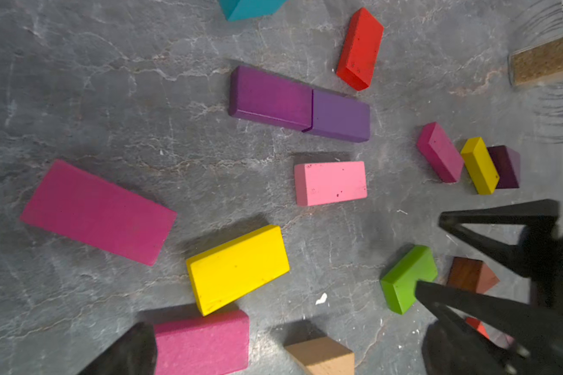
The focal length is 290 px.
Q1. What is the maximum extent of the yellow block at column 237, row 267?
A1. about 6.1cm

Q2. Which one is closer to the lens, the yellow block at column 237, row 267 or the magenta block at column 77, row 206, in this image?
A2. the magenta block

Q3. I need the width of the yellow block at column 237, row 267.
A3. about 3.2cm

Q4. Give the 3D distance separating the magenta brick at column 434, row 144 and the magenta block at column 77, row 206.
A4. about 29.5cm

